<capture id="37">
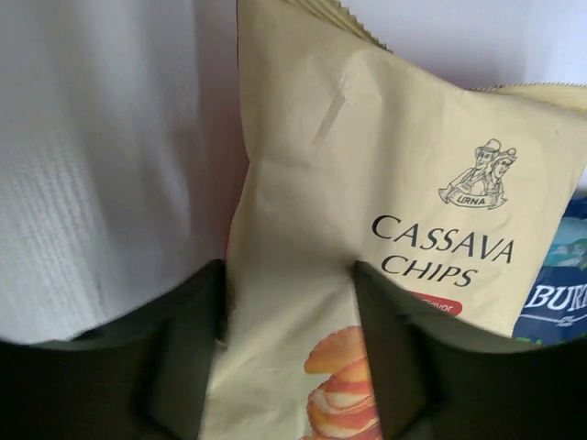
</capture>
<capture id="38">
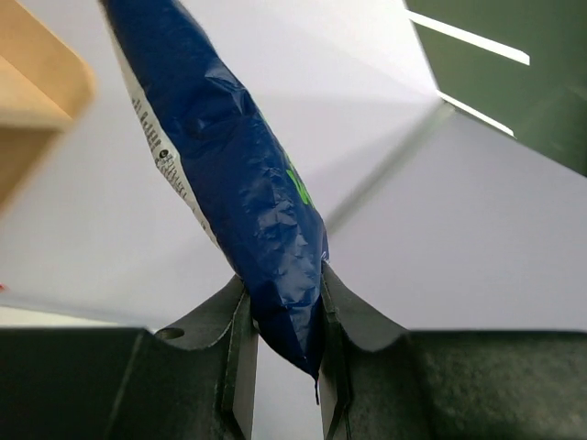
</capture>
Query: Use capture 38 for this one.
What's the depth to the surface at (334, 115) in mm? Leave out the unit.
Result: 769
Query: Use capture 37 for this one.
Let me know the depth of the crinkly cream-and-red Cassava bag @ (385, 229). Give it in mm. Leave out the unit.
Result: 135
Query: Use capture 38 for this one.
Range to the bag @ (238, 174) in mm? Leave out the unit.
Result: 105
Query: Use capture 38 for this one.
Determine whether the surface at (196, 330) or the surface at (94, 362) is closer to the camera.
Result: surface at (94, 362)
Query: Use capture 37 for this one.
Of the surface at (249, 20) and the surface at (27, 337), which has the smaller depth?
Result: surface at (249, 20)
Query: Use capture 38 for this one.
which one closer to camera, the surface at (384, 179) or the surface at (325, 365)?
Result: surface at (325, 365)
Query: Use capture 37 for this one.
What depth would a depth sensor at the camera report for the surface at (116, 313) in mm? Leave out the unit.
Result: 150
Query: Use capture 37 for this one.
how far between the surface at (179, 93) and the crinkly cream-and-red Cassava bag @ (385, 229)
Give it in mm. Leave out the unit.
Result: 94
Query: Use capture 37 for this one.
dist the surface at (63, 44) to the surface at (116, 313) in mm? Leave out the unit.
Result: 103
